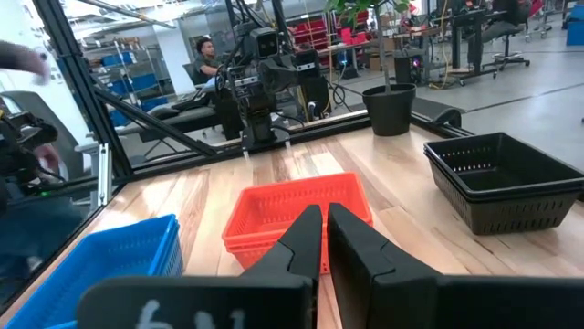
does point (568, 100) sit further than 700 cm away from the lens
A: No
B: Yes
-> A
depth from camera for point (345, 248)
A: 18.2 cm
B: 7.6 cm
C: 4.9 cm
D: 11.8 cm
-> B
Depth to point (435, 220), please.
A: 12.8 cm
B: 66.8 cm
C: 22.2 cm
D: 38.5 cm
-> D
